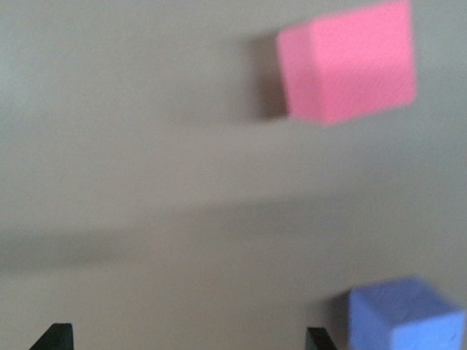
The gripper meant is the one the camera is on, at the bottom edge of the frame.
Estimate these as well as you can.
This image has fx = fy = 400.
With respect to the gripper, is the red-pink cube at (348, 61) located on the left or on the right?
right
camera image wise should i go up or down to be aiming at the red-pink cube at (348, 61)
up
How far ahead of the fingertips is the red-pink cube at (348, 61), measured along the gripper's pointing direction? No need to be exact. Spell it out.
seven centimetres
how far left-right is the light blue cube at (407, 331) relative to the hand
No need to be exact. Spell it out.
right by fifteen centimetres
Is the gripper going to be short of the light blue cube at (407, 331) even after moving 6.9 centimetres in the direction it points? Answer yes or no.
yes
